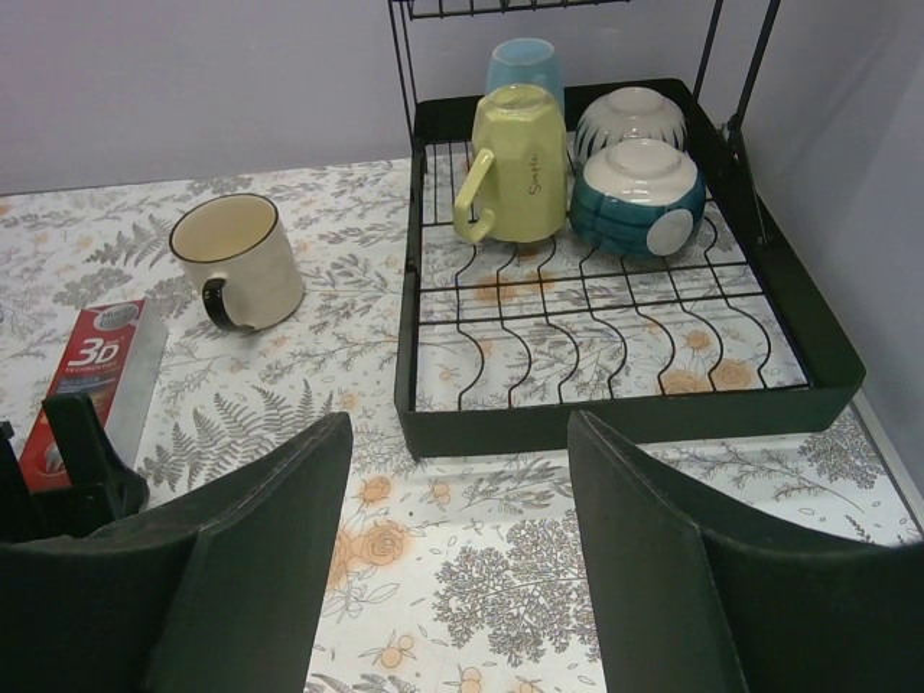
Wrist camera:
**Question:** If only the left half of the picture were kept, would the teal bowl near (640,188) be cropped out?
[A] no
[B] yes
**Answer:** B

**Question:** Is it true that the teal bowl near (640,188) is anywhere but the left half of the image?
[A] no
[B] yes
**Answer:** B

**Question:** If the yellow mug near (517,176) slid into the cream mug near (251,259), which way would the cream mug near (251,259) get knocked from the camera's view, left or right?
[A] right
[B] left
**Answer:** B

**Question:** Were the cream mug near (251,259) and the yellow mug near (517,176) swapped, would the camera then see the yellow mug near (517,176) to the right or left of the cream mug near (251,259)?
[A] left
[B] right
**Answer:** A

